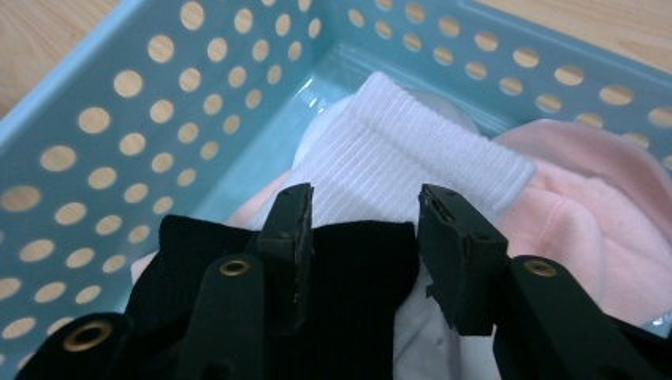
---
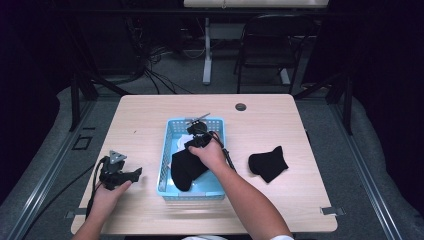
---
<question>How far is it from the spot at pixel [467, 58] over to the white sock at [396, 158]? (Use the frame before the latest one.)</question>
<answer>5.2 cm</answer>
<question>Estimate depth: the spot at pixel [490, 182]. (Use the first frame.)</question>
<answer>11.3 cm</answer>
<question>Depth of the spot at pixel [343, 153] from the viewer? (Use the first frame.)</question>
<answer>13.2 cm</answer>
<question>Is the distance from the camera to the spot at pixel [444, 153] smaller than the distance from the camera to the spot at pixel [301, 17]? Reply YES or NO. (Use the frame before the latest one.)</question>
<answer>YES</answer>
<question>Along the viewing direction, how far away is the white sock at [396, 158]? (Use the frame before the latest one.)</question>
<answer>12.5 cm</answer>
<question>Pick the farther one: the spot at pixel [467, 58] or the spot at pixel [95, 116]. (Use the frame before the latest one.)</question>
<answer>the spot at pixel [467, 58]</answer>
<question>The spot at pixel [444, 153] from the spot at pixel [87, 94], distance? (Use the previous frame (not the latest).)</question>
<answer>11.2 cm</answer>
